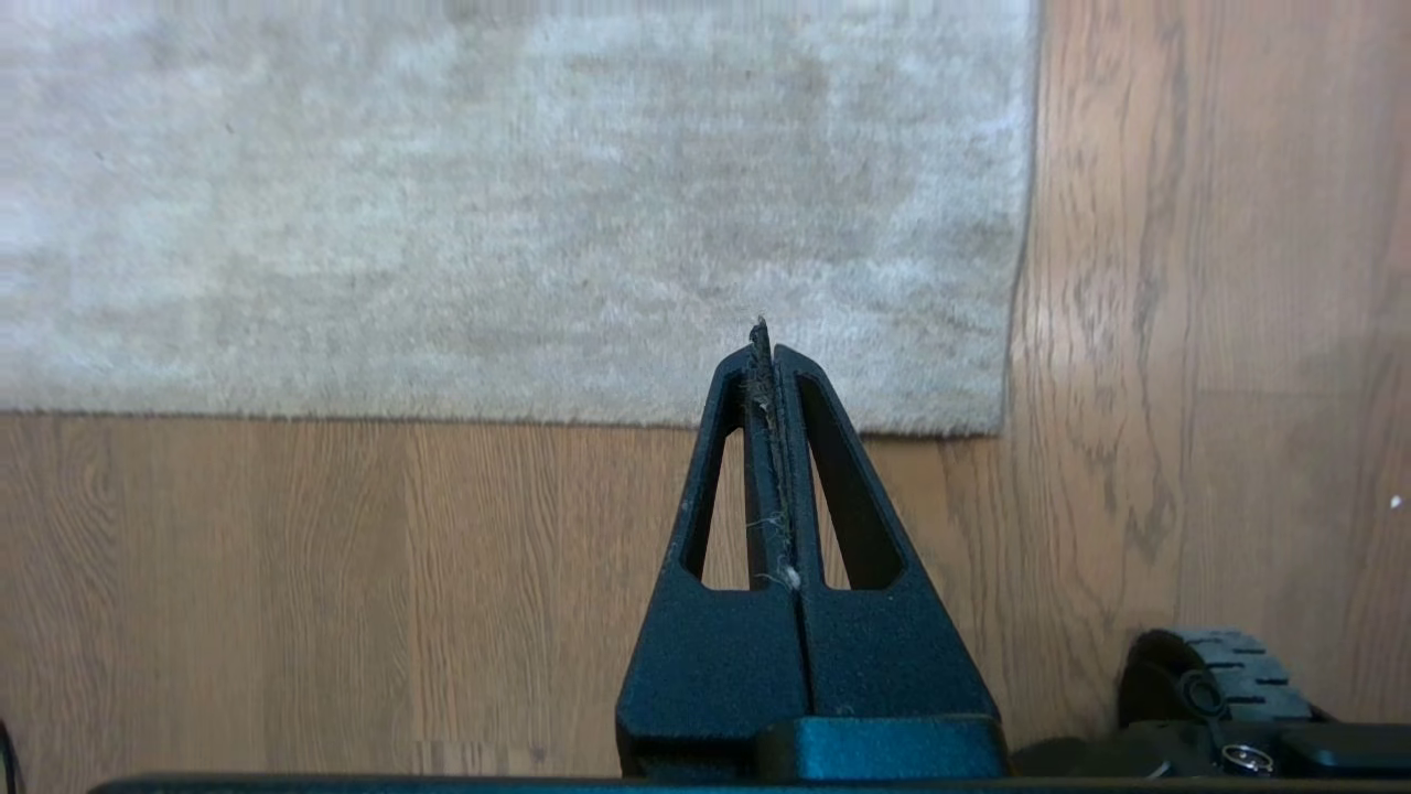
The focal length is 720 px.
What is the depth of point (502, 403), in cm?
58.2
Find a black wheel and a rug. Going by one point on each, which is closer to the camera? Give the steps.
Black wheel: pixel (1203, 674), depth ~ 42.2 cm
Rug: pixel (448, 211), depth ~ 57.2 cm
Compare the depths: 42.2 < 57.2
Closer: black wheel
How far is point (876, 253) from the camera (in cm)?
55.1
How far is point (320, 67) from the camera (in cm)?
56.8
